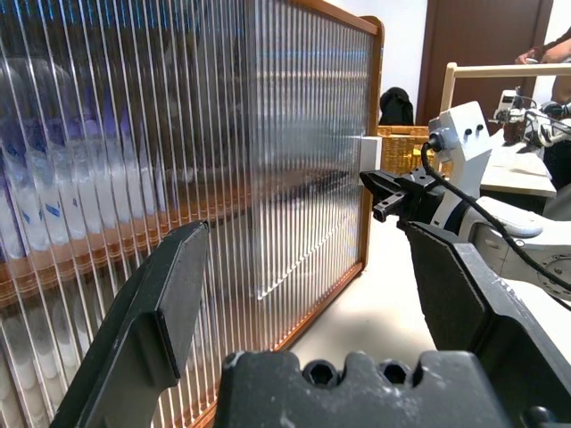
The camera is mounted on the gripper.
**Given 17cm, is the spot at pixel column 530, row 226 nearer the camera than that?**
nope

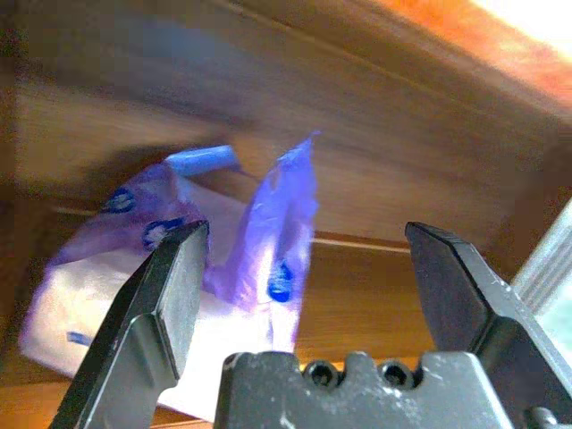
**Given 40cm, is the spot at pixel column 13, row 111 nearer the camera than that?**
yep

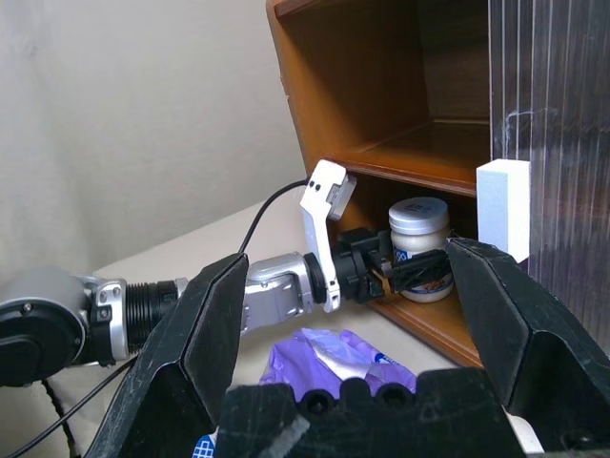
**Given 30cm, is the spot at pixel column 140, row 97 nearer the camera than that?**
nope

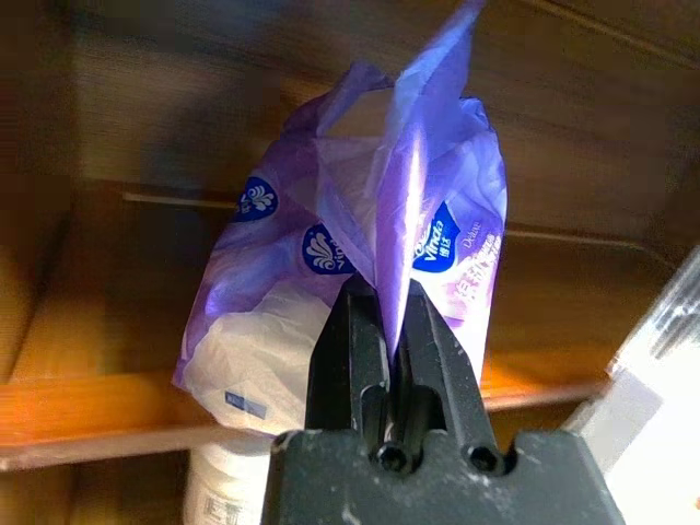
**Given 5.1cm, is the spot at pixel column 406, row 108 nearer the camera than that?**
nope

